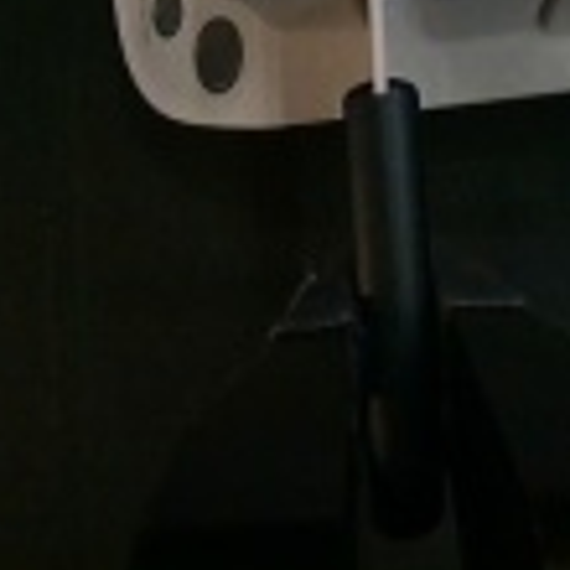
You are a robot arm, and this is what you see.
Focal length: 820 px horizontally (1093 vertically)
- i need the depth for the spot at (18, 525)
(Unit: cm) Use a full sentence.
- The spot at (18, 525) has a depth from the camera of 23.0 cm.
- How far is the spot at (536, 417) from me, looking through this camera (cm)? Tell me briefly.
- The depth of the spot at (536, 417) is 8.7 cm.
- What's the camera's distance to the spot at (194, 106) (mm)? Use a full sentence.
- Seen from the camera, the spot at (194, 106) lies at a depth of 198 mm.
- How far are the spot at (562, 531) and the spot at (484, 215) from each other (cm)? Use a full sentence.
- The straight-line distance between the spot at (562, 531) and the spot at (484, 215) is 13.7 cm.
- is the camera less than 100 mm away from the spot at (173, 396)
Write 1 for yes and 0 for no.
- 0
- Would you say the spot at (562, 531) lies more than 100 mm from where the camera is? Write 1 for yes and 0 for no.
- 0
